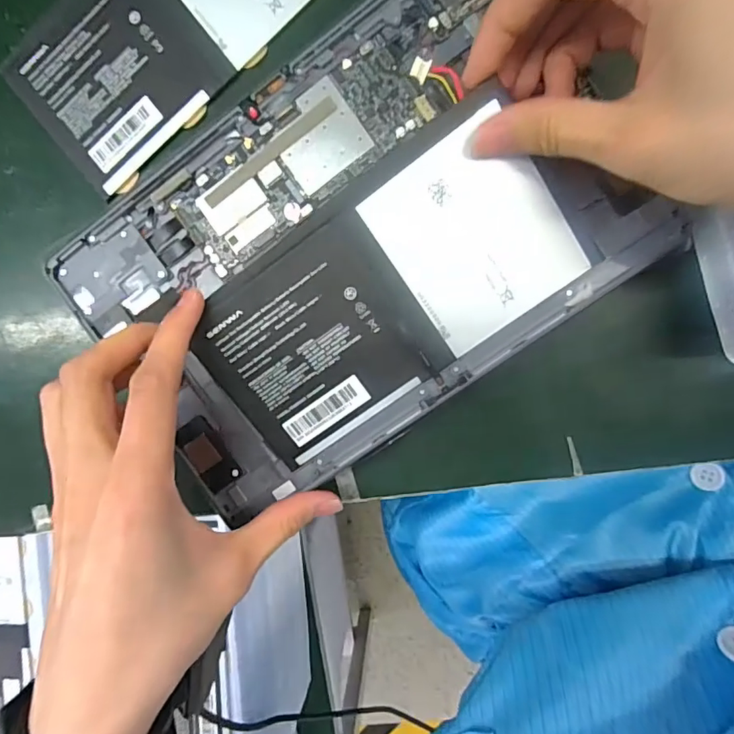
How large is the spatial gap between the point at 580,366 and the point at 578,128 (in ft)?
0.39

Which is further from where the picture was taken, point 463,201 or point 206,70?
point 206,70

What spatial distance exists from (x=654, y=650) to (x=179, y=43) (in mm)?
382

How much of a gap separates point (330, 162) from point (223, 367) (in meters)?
0.11

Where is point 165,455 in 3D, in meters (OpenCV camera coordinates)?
(-0.077, 0.034, 0.192)

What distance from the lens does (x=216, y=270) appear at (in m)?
0.24

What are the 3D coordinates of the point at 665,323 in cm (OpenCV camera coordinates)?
(14.6, -2.1, 24.9)

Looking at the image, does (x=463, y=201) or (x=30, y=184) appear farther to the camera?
(x=30, y=184)

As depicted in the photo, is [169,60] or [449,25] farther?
[169,60]

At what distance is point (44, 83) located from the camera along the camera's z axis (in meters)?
0.26

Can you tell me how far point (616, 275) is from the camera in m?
0.23

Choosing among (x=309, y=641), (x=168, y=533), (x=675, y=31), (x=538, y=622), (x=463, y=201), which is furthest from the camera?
(x=309, y=641)

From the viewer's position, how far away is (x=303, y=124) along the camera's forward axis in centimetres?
23.1

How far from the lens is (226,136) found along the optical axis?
0.779 ft

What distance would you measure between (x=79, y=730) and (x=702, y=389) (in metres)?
0.30

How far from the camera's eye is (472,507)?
382 millimetres

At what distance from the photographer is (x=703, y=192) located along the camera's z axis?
0.17 meters

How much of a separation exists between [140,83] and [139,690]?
0.28 m

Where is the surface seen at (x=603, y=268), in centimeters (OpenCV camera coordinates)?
(10.5, -4.4, 22.6)

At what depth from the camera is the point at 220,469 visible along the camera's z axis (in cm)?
24.9

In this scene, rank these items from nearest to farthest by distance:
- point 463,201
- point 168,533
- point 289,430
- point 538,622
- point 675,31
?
point 675,31, point 168,533, point 463,201, point 289,430, point 538,622

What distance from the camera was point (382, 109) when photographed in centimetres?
22.8

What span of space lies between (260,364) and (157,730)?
5.90 inches
